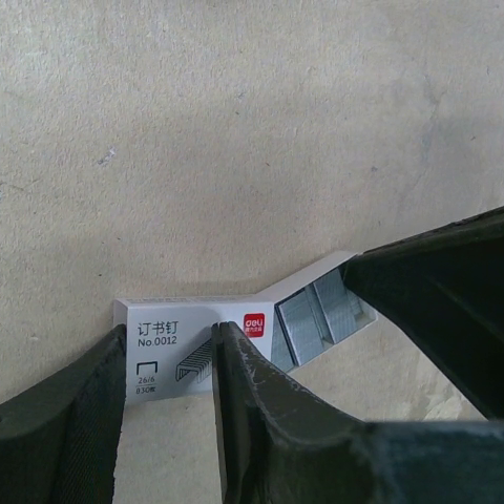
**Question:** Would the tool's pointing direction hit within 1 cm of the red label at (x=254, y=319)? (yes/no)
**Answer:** no

